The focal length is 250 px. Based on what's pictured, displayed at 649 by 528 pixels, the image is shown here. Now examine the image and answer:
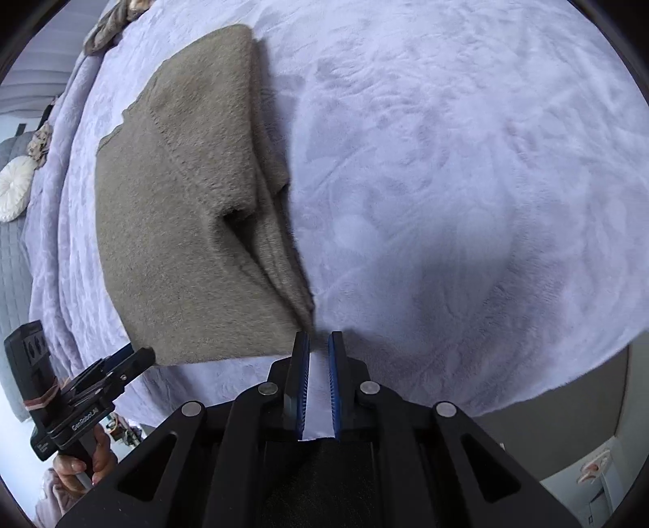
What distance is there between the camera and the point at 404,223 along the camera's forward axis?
116 mm

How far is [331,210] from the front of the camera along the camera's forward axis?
0.129 meters

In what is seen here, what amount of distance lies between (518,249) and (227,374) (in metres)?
0.222

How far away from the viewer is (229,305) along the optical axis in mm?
146

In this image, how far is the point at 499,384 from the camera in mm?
114

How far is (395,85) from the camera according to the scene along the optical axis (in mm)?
102

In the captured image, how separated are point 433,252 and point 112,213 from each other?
0.879ft

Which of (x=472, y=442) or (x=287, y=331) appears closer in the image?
(x=472, y=442)

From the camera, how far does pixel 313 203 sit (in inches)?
5.19

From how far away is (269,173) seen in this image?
134mm

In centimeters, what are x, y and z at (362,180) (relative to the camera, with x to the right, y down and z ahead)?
(2.2, -4.8, 12.0)

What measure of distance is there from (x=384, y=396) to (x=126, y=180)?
0.247 m

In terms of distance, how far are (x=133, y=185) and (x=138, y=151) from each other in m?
0.031

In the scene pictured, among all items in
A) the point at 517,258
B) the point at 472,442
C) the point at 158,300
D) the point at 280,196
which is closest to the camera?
the point at 472,442

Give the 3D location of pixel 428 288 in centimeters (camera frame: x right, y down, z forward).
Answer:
(5.5, 0.6, 11.7)

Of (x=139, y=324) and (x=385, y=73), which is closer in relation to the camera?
(x=385, y=73)

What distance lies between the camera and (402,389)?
0.441 feet

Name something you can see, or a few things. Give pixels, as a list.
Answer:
- round white cushion (16, 188)
